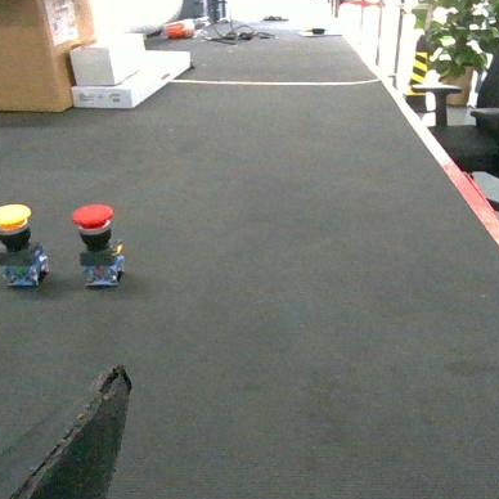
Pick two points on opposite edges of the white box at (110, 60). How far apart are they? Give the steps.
Real size ≈ 9.3 cm
Edges: (104, 40), (117, 83)
Apparent size = √((117 - 104)² + (83 - 40)²) = 45 px
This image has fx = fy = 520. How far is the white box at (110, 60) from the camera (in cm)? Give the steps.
Depth = focal length · real size / apparent size = 520 · 9.3 / 45 = 107.5 cm
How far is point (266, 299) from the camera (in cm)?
51.3
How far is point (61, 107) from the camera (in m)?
1.115
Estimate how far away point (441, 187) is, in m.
0.787
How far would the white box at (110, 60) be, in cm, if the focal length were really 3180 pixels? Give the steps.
Depth = focal length · real size / apparent size = 3180 · 9.3 / 45 = 657.2 cm
